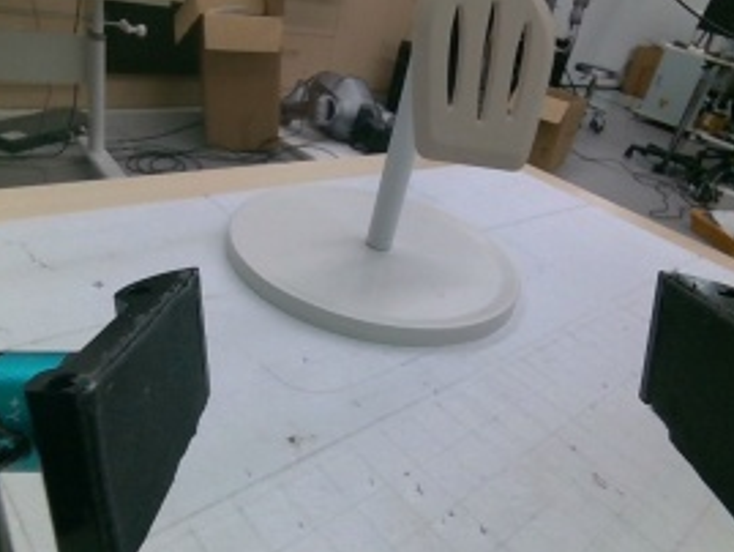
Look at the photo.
> Say which is more distant from the camera: the stand at (377, 269) or pixel (530, 517).
a: pixel (530, 517)
b: the stand at (377, 269)
b
> What's the distance from my viewpoint to pixel (320, 487)?
a: 0.05 m
b: 0.54 m
c: 0.25 m
d: 0.11 m
c
> Now find how far the stand at (377, 269) is from pixel (350, 64).
a: 2.95 m
b: 1.51 m
a
> For pixel (326, 474) and pixel (75, 531), which is farther from the camera?
a: pixel (75, 531)
b: pixel (326, 474)
b
> is pixel (623, 542) closer than 0.12 m to the camera
a: No
b: Yes
a
> Is it more than 2 m from the camera to pixel (350, 64)?
a: No
b: Yes
b
> What's the camera's distance to pixel (708, 498)?
a: 0.29 m
b: 0.62 m
a
